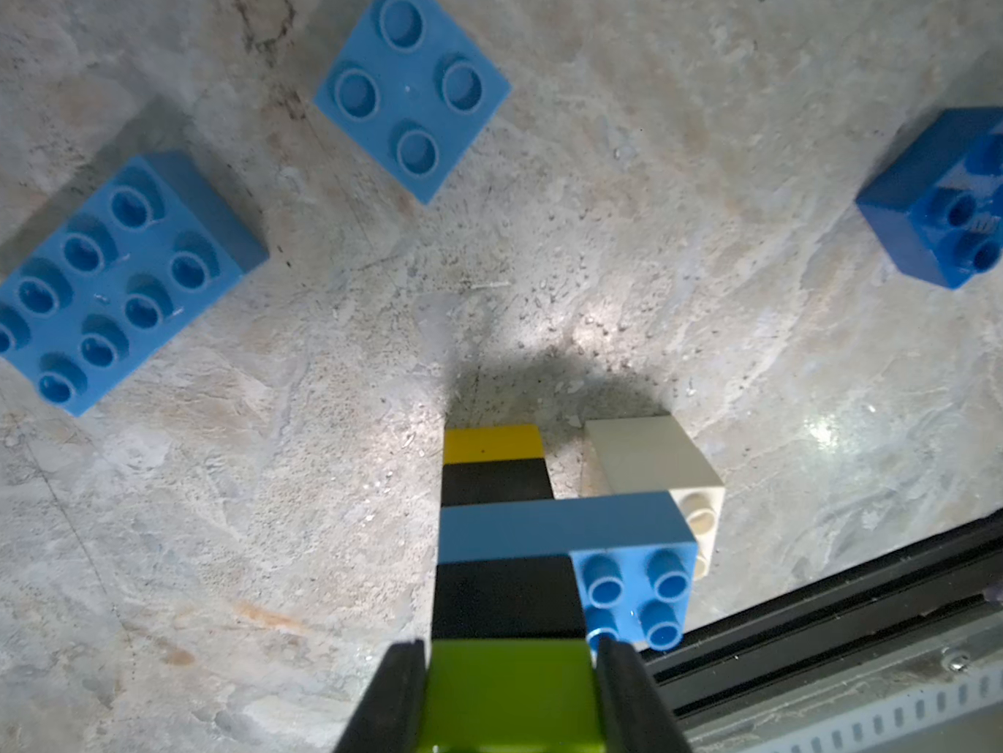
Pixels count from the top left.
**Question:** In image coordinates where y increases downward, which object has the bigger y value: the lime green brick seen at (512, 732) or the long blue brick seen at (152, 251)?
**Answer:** the lime green brick

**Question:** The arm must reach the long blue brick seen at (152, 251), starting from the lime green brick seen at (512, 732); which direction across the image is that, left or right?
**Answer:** left

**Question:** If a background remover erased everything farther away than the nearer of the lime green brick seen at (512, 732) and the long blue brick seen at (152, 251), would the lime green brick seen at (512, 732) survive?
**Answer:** yes

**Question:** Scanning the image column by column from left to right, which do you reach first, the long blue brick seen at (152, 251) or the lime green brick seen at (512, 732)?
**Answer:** the long blue brick

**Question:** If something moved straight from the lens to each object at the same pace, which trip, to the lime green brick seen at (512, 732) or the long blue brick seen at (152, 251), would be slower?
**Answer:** the long blue brick

